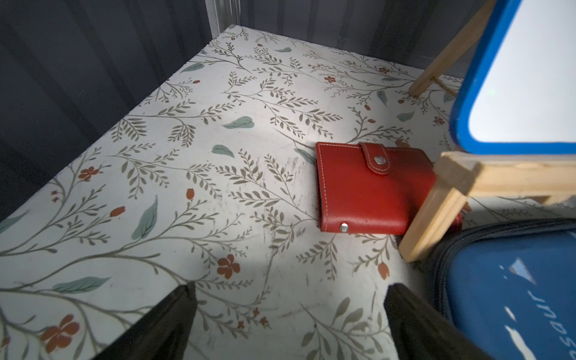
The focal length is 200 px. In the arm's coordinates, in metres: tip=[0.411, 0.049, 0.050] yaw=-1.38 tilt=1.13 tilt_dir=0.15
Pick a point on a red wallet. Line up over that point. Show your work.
Red wallet: pixel (370, 189)
Going straight down, the gripper lands at: (283, 306)
Gap right in the image ≈ 0.067 m
Gap up in the image ≈ 0.072 m
Image right, in the arm's axes = (cos(yaw), sin(yaw)) = (cos(-1.38), sin(-1.38)) = (0.190, -0.982)
Image up, in the arm's axes = (-sin(yaw), cos(yaw)) = (0.982, 0.190)
Move = gap right × image right + gap up × image up = 0.067 × (0.190, -0.982) + 0.072 × (0.982, 0.190) = (0.083, -0.052) m
Goal = tip + move = (0.411, 0.049) + (0.083, -0.052) = (0.494, -0.003) m
Distance to move = √(0.083² + (-0.052)²) = 0.098 m
Lined up before the move (within 0.02 m)? 0.098 ≥ 0.02, so no
